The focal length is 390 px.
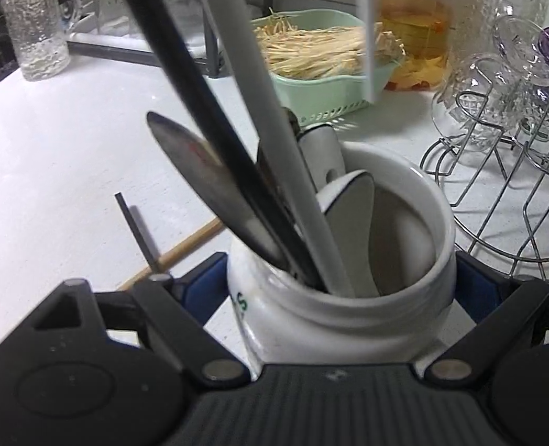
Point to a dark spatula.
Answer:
(207, 182)

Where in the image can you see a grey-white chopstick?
(249, 62)

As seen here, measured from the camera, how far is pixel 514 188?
283mm

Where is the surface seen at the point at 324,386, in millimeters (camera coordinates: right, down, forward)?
(7, 26, 56)

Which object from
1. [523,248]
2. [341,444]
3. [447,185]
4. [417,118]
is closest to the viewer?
[341,444]

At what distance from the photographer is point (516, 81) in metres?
0.225

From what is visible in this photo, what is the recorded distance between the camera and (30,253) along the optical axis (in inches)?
10.20

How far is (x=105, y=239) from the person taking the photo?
10.58 inches

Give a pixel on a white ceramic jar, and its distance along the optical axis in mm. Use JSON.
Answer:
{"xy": [343, 313], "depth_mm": 83}

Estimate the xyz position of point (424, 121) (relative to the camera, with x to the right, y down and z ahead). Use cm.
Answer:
(14.5, -9.8, 34.6)

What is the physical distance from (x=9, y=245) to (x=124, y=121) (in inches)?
6.57

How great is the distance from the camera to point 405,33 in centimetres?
33.0

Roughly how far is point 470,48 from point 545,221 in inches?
7.43

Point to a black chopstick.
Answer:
[165, 51]

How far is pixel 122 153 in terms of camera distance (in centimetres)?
32.6

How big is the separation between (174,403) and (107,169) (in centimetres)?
30.0

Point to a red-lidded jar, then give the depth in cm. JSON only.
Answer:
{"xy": [416, 9], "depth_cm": 31.8}

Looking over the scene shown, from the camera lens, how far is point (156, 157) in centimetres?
32.2

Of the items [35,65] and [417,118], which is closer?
[417,118]

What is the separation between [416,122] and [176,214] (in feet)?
0.779

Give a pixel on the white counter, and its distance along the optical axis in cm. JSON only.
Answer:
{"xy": [18, 166], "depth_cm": 31.7}

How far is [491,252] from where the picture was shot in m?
0.248

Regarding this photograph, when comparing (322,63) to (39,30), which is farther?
(39,30)
